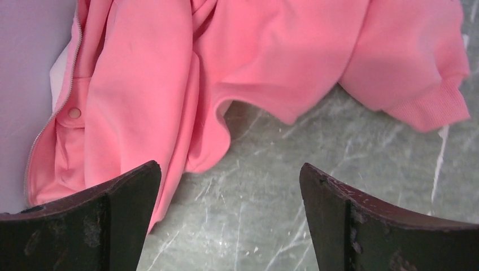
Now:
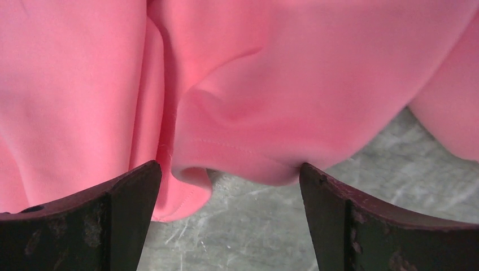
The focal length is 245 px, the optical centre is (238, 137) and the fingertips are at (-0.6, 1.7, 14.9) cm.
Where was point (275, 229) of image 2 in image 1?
[272, 178]
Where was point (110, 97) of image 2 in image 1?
[171, 91]
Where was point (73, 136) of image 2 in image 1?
[148, 114]
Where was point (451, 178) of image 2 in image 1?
[378, 129]
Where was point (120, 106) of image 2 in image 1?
[176, 96]
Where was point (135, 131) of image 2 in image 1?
[182, 113]
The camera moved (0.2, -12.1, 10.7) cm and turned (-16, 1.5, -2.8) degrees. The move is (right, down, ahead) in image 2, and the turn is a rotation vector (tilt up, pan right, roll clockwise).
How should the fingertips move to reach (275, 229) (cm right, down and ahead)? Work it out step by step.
Match in image 1: (272, 178)
Lens distortion: small
With the camera's turn undone = (272, 178) rotated by (16, -1.5, 2.8) degrees = (265, 111)
Parallax in y = 111 - 229 = -118 px
Pixels from centre = 111 - 137 = -26 px
Depth = (focal length * move down - pixels from centre * move ahead) / parallax = (245 * (-12.1) - (-26) * 10.7) / (-118) = (-2964.5 - (-278.2)) / (-118) = -2686.3 / (-118) = 22.8 cm
Right of the camera = (x - centre x) * depth / focal length = (275 - 238) * 22.8 / 245 = 3.4 cm
Down from the camera = (y - centre y) * depth / focal length = (229 - 137) * 22.8 / 245 = 8.6 cm
Offset = (right, down, depth) - fingertips = (3.4, 8.6, 22.8) - (-0.6, 1.7, 14.9) = (4.0, 6.9, 7.9) cm
Is that point where the fingertips would close? no
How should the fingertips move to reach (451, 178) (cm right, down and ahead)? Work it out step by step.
Match in image 1: (378, 129)
Lens distortion: small
With the camera's turn undone = (378, 129) rotated by (16, -1.5, 2.8) degrees = (378, 66)
Parallax in y = 66 - 178 = -112 px
Pixels from centre = 66 - 137 = -71 px
Depth = (focal length * move down - pixels from centre * move ahead) / parallax = (245 * (-12.1) - (-71) * 10.7) / (-112) = (-2964.5 - (-759.7)) / (-112) = -2204.8 / (-112) = 19.7 cm
Right of the camera: about 17.4 cm
Down from the camera: about 3.4 cm
Offset = (right, down, depth) - fingertips = (17.4, 3.4, 19.7) - (-0.6, 1.7, 14.9) = (18.0, 1.7, 4.8) cm
Is that point where the fingertips would close? no
